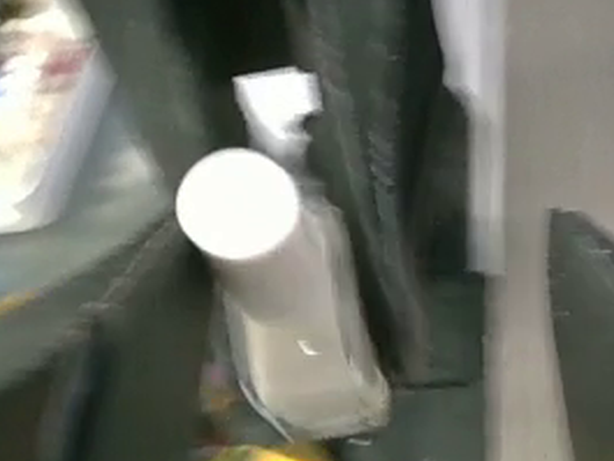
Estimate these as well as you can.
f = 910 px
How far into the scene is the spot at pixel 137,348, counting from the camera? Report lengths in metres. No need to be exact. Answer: 0.11 m
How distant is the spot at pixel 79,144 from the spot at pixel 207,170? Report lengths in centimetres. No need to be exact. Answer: 66 cm
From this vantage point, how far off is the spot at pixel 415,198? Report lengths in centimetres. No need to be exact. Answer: 18 cm
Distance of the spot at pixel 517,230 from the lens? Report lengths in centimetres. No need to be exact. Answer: 55 cm
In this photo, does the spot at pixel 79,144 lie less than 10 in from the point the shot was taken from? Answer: no
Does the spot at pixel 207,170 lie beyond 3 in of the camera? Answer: yes
